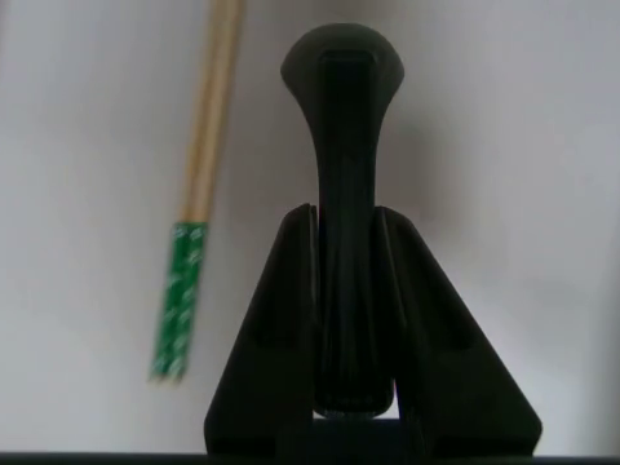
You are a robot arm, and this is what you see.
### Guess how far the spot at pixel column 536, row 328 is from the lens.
21.1 cm, roughly.

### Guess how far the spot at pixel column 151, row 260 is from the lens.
21.7 cm, roughly.

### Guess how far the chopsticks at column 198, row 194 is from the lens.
21.0 cm, roughly.

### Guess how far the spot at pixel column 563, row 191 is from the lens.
20.8 cm, roughly.

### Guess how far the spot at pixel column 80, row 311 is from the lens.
21.7 cm, roughly.

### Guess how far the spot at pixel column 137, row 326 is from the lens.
22.0 cm, roughly.

